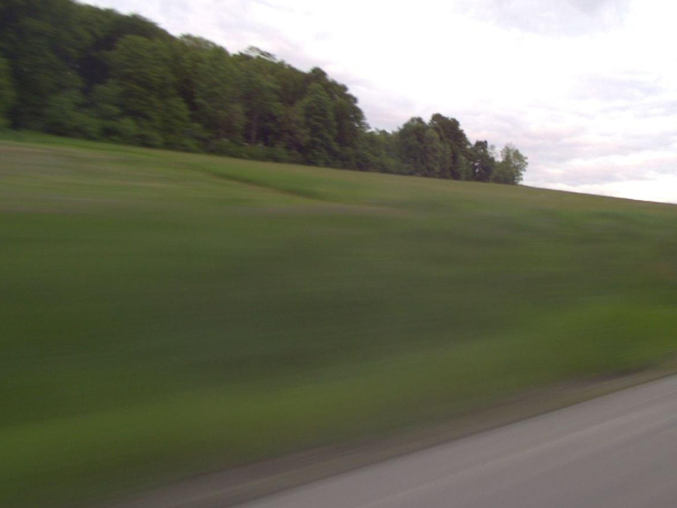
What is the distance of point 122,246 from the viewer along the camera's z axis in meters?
7.40

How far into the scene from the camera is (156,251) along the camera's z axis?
7468 millimetres

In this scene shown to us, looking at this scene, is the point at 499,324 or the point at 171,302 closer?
the point at 171,302

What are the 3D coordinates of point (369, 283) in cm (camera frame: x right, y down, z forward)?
(42, 38, 776)

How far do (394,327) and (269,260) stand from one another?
195 centimetres

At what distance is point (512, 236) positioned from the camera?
1164 cm

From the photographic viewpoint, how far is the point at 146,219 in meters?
8.30

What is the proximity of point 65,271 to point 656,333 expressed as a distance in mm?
7392

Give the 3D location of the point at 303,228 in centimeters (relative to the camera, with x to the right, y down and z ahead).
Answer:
(-53, -41, 955)

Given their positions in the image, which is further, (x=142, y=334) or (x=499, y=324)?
(x=499, y=324)

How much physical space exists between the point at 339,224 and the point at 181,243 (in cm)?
332

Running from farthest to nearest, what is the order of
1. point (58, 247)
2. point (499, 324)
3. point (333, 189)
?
point (333, 189)
point (499, 324)
point (58, 247)

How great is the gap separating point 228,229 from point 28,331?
3362 millimetres

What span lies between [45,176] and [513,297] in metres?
18.3

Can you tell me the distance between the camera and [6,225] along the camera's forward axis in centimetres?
747

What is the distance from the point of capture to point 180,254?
733 cm

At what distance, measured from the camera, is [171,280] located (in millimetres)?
6764

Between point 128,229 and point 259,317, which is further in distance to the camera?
point 128,229

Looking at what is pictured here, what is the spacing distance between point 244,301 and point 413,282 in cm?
255

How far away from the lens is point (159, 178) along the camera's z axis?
80.3 ft

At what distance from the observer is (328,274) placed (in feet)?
25.1

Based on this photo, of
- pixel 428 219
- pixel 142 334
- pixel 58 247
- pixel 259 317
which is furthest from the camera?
pixel 428 219

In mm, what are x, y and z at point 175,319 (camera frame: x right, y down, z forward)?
(-1637, 639, 6253)
